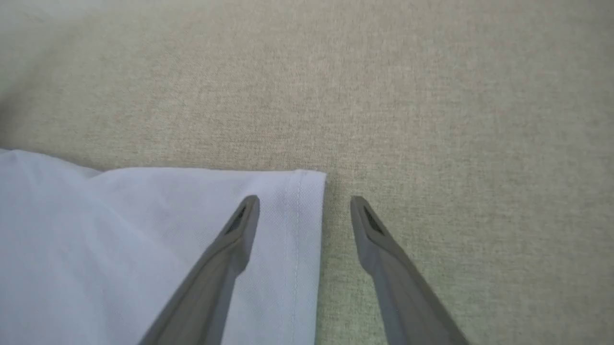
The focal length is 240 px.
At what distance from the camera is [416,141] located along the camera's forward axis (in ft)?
0.45

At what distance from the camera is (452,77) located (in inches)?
5.83

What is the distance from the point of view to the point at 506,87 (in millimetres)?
141

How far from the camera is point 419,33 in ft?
0.54

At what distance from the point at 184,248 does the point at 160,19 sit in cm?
21.3

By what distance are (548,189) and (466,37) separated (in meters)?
0.11

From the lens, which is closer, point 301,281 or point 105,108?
point 301,281

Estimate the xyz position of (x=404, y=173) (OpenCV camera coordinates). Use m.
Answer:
(0.056, 0.001, 0.134)

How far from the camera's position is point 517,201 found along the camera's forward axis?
0.398ft

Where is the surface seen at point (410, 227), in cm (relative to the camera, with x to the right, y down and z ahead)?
(5.6, 2.9, 12.5)

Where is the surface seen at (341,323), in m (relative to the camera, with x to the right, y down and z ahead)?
(0.018, 0.076, 0.117)

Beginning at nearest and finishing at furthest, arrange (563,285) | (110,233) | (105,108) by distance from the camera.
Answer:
(563,285) < (110,233) < (105,108)

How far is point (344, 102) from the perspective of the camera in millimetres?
153

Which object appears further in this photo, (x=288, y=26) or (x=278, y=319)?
(x=288, y=26)

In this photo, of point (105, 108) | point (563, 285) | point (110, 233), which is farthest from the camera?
point (105, 108)

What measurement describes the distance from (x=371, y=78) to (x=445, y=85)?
46 millimetres

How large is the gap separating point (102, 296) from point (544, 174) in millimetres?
268

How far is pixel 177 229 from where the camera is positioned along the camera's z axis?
0.486 ft

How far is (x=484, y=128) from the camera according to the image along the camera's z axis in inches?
5.32

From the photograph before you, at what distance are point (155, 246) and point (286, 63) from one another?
0.496 feet

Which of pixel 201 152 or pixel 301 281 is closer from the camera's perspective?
pixel 301 281

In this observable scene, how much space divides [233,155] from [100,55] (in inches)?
7.21

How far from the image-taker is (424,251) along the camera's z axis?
0.12 meters
